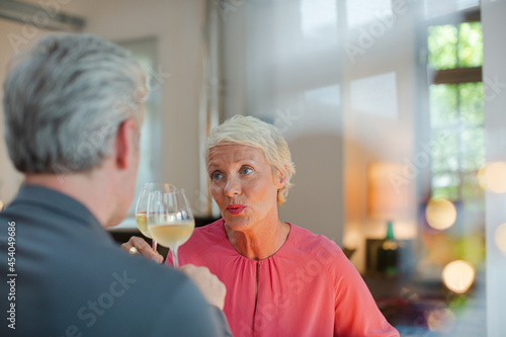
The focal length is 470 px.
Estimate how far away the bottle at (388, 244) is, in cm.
314.6
